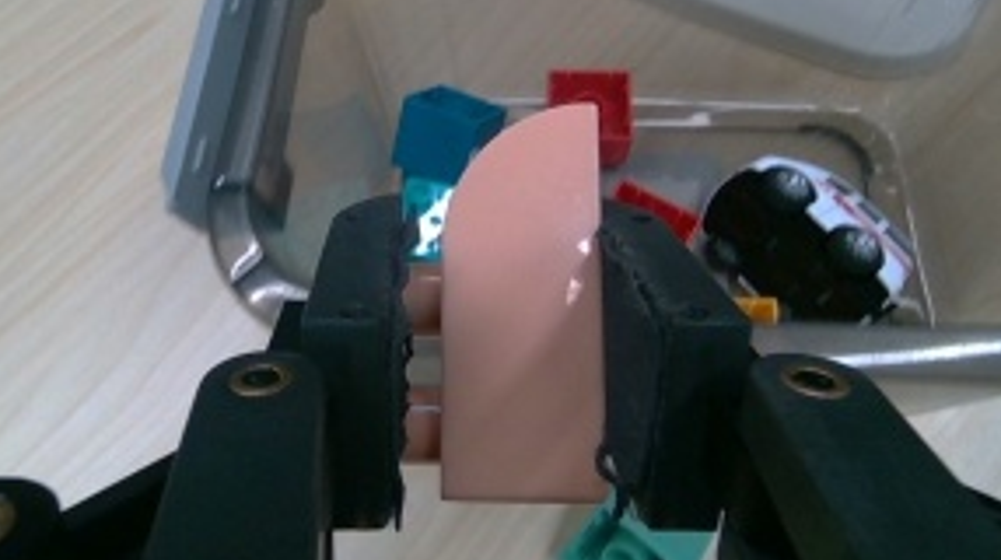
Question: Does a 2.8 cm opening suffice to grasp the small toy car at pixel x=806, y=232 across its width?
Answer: Nope

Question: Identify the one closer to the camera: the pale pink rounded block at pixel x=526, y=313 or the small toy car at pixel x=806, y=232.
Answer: The pale pink rounded block

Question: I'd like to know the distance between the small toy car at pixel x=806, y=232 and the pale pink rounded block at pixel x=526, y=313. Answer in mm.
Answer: 179 mm

